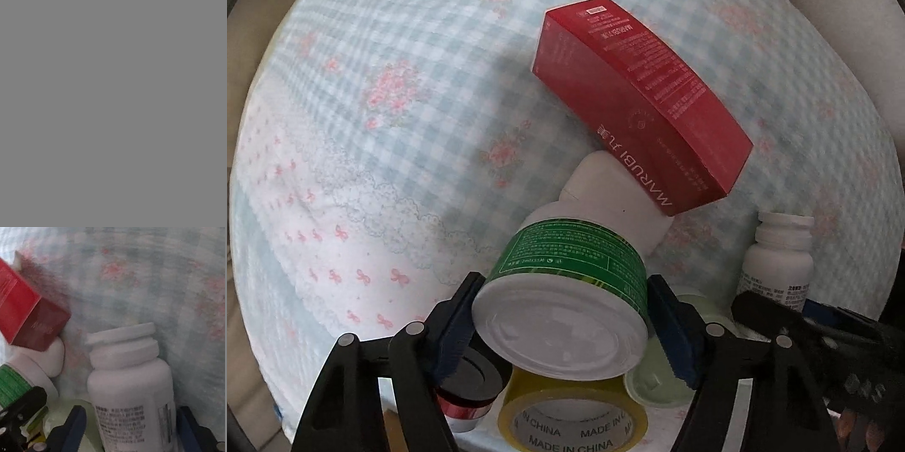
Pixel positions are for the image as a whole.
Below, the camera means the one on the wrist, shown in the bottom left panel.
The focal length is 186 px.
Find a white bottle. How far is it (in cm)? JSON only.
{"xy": [132, 398], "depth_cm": 8.7}
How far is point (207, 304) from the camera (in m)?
0.090
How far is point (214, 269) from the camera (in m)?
0.082
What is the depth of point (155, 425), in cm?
9.3
